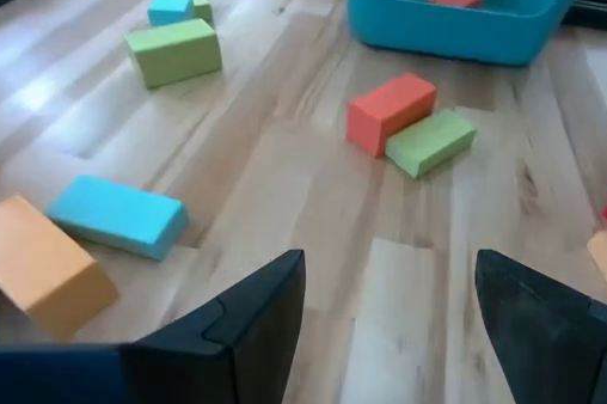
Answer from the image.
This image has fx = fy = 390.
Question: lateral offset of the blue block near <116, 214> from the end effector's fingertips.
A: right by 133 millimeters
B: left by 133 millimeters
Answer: B

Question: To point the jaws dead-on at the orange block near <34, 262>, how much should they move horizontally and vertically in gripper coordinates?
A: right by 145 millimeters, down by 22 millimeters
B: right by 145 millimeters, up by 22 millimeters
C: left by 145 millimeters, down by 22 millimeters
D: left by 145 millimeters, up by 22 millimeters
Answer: C

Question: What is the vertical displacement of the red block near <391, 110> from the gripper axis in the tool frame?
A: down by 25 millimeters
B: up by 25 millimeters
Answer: B

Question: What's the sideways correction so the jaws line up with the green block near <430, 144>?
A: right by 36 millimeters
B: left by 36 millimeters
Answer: A

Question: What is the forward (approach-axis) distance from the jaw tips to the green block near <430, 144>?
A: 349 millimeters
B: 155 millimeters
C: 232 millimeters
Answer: B

